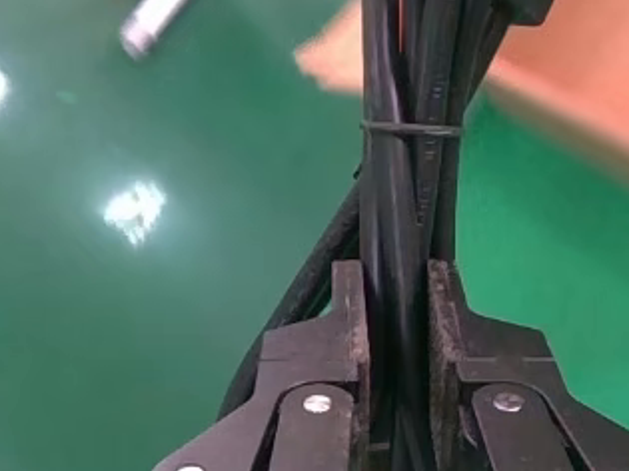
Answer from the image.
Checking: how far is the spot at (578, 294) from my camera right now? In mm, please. Approx. 405 millimeters
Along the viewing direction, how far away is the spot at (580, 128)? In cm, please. Approx. 39.4 centimeters
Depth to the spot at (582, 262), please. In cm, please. Approx. 41.0 centimeters
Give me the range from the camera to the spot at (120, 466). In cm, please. Approx. 52.0 centimeters
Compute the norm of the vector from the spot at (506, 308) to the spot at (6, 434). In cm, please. Approx. 34.6 centimeters
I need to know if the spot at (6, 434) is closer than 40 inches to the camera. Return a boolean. True
